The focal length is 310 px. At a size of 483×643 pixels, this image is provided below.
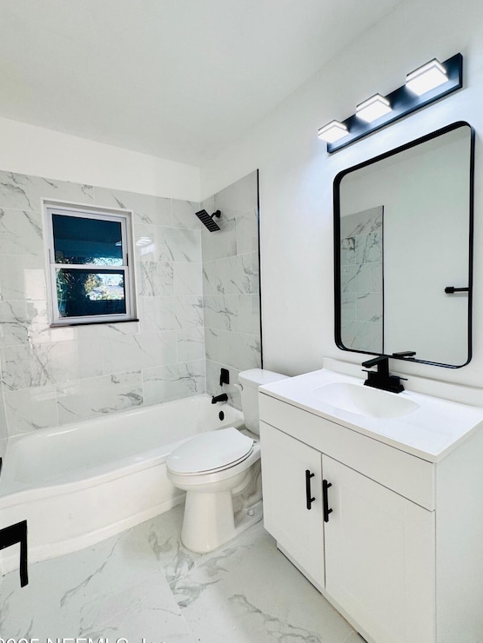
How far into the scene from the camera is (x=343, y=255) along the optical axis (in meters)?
1.57

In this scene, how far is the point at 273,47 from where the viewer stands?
1426mm

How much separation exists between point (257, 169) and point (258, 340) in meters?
1.19

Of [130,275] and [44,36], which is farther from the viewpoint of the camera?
[130,275]

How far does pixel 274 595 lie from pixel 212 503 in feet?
1.52

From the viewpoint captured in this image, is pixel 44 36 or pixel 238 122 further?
pixel 238 122

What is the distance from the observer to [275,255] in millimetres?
1996

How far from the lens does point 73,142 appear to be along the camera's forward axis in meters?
2.25

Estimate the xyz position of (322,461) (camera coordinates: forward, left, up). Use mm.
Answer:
(1175, -307, -525)

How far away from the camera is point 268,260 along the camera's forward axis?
2.06m

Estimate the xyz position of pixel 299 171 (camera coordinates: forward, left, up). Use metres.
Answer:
(1.76, -0.34, 0.88)

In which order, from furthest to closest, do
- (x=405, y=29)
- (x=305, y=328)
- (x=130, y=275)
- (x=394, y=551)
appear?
1. (x=130, y=275)
2. (x=305, y=328)
3. (x=405, y=29)
4. (x=394, y=551)

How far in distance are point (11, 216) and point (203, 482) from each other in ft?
6.77

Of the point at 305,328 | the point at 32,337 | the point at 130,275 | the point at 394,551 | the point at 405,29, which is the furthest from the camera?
the point at 130,275

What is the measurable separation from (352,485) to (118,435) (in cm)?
191

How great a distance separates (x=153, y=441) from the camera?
2533 mm

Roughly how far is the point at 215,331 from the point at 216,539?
59.8 inches

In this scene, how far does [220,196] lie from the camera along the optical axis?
2.51m

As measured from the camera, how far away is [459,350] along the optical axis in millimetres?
1152

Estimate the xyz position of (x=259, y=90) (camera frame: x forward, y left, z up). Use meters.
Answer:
(1.75, -0.11, 1.34)

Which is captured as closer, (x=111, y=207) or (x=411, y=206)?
(x=411, y=206)

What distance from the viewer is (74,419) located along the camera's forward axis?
2.37m

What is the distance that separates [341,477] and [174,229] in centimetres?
230
